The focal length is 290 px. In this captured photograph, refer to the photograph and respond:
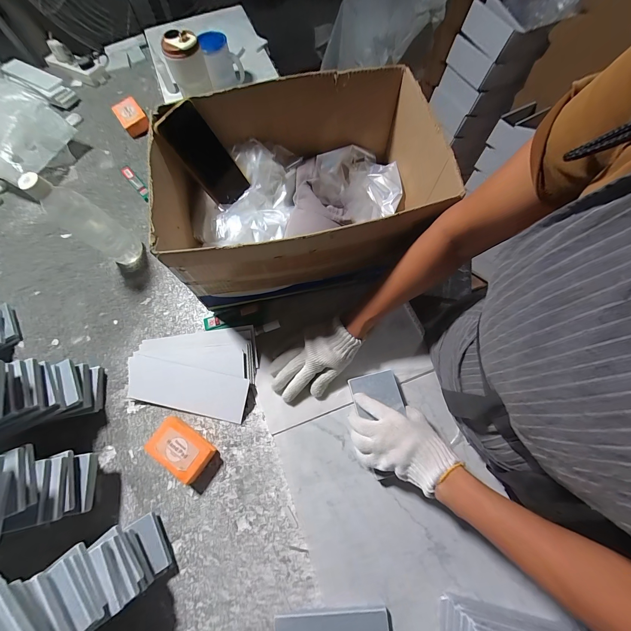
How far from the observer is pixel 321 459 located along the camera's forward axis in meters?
0.460

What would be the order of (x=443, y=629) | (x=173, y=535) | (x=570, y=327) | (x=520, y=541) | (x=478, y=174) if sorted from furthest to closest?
1. (x=478, y=174)
2. (x=173, y=535)
3. (x=443, y=629)
4. (x=520, y=541)
5. (x=570, y=327)

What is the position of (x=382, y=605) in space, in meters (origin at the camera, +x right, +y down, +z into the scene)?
(0.091, 0.394, 0.395)

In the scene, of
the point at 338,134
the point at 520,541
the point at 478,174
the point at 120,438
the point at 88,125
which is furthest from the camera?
the point at 478,174

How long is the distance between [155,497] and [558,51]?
5.128 feet

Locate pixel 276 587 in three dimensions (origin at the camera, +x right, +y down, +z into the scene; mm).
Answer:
(-56, 389, 416)

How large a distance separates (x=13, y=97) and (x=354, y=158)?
773 mm

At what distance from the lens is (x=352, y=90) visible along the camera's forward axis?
0.490 meters

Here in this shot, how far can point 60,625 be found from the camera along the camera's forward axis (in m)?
0.303

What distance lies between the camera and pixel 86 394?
0.484m

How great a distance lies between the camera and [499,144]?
947 millimetres

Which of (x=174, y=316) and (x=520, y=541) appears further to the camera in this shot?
(x=174, y=316)

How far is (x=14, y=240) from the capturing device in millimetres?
651

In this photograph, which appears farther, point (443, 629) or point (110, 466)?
point (110, 466)

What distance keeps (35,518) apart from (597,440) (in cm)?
59.0

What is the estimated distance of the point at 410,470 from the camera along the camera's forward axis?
0.380 meters

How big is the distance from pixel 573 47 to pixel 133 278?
143.3 centimetres

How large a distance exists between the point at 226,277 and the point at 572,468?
0.424m

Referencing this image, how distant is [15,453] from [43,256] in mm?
439

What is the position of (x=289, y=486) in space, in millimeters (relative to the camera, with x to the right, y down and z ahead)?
(-41, 267, 453)

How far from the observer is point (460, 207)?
0.346m

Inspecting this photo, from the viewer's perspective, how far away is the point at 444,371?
0.431 metres

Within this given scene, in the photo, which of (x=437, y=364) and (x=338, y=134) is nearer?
(x=437, y=364)
